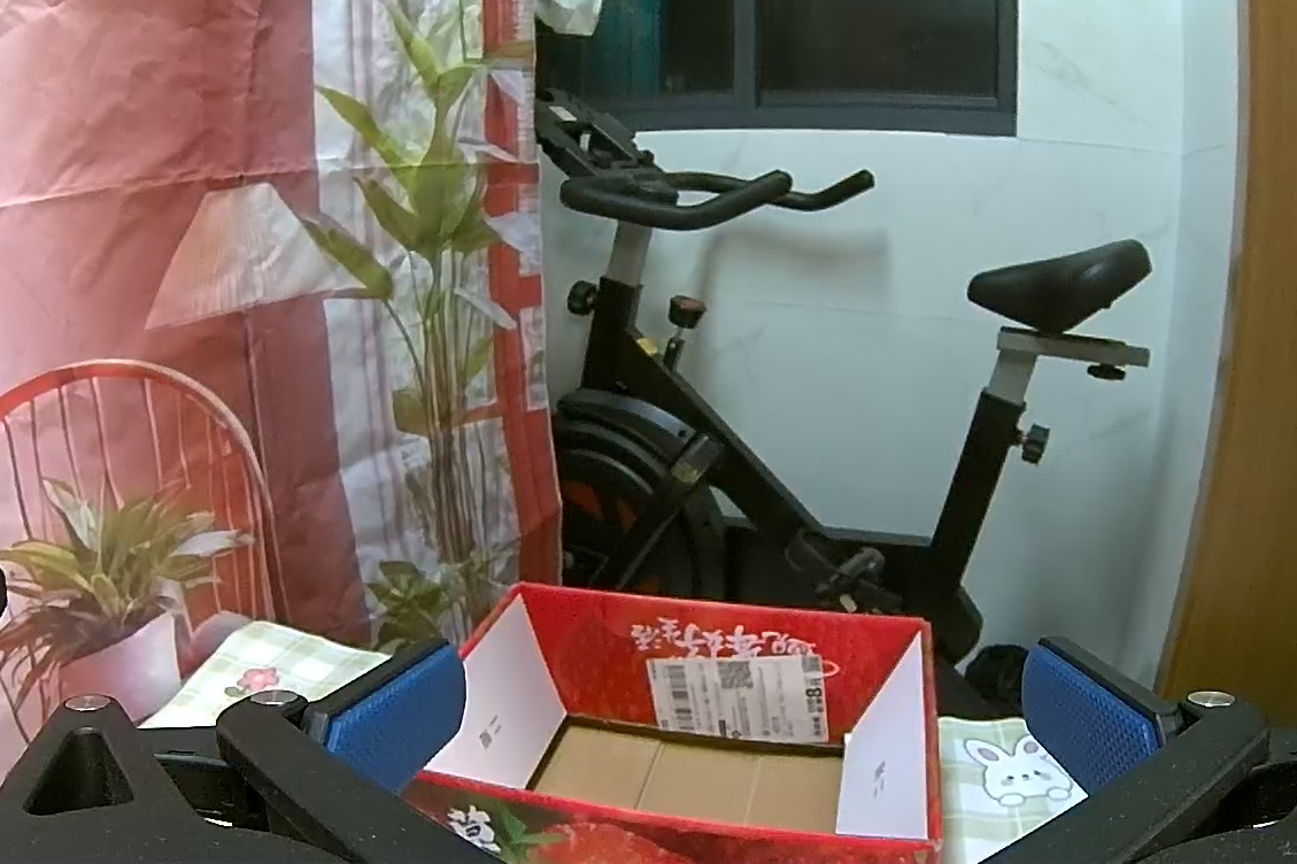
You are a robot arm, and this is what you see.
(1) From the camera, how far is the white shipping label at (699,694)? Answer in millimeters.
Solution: That's 632 millimeters.
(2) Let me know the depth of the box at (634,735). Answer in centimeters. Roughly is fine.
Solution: Estimated at 65 centimeters.
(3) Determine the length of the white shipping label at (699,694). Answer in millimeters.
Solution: around 131 millimeters
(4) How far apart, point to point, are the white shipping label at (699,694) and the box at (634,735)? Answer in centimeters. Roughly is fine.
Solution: 7 centimeters
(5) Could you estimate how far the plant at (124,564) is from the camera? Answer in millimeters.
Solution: Depth: 631 millimeters.
